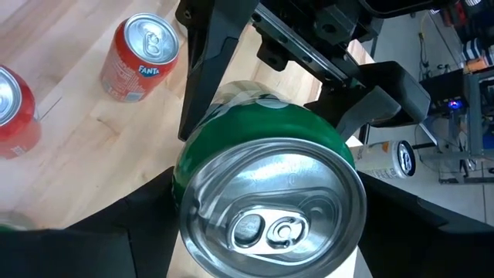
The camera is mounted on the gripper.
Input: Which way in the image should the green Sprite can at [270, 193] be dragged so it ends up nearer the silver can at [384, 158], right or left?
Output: right
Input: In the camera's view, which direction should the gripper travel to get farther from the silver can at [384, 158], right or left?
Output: left
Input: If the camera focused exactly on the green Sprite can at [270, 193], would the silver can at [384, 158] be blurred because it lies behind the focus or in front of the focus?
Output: behind the focus
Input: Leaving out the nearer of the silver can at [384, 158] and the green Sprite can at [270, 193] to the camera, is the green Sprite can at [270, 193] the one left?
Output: no
